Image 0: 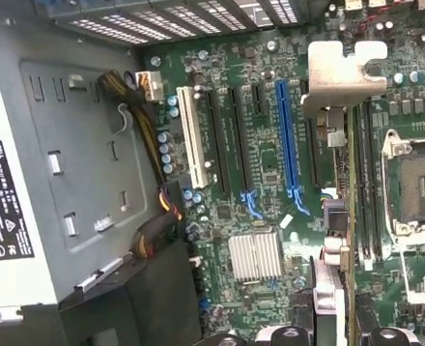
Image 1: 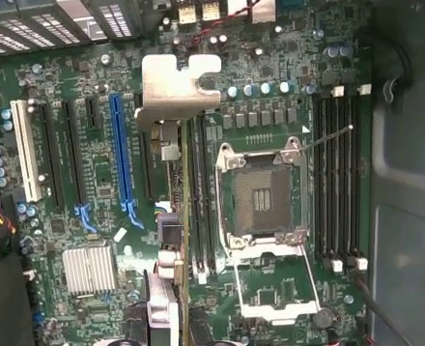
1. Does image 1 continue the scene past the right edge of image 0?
yes
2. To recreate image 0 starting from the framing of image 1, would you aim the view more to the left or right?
left
